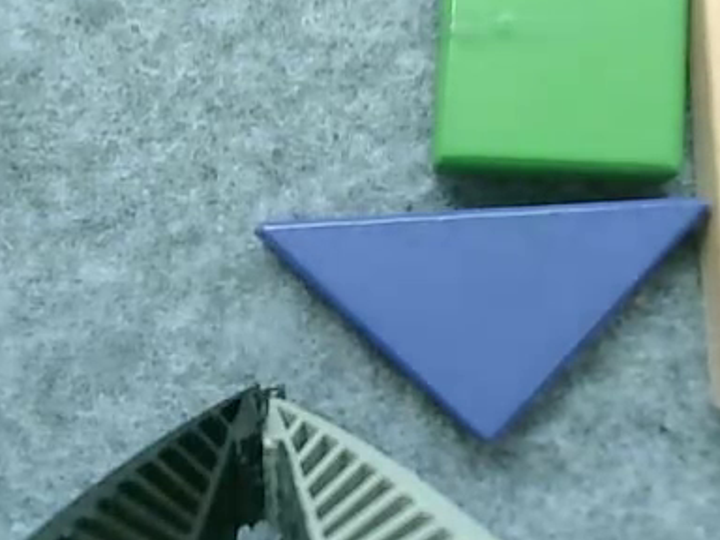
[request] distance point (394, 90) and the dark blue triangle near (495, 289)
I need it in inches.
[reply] 1.4 inches.
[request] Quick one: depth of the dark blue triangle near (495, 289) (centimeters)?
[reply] 11.8 centimeters.
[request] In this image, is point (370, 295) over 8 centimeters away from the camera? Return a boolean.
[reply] True
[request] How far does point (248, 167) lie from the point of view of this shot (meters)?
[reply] 0.129 meters.
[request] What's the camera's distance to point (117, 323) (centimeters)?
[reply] 12.8 centimeters.
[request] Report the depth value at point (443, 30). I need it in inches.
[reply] 4.8 inches.
